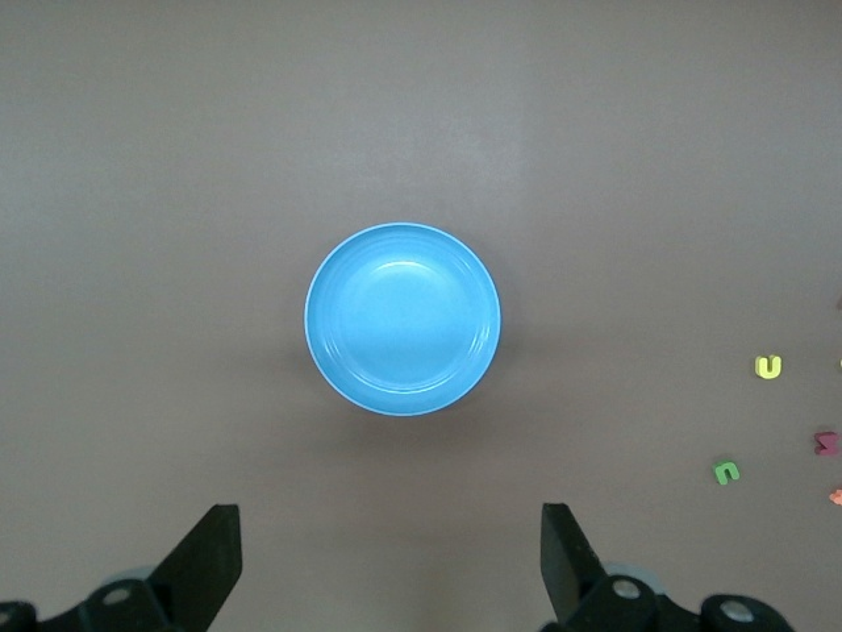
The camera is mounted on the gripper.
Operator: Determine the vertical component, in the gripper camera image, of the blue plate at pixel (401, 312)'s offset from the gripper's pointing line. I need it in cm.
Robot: Jog 3.9 cm up.
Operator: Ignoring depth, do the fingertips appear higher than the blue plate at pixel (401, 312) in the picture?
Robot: No.
